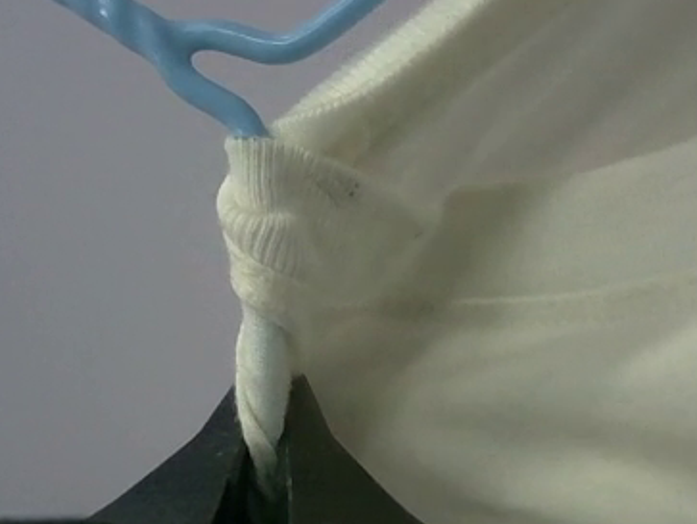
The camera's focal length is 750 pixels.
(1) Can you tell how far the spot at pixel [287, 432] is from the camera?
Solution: Roughly 10.9 centimeters.
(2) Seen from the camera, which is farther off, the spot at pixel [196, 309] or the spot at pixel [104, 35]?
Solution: The spot at pixel [196, 309].
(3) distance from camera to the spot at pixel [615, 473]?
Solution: Roughly 13.8 centimeters.
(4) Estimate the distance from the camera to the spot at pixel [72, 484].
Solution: Roughly 68.7 centimeters.
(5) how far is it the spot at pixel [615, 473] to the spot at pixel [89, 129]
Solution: Roughly 48.3 centimeters.
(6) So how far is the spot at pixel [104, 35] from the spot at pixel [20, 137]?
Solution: Roughly 9.5 centimeters.
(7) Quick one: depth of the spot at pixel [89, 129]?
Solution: Roughly 53.7 centimeters.
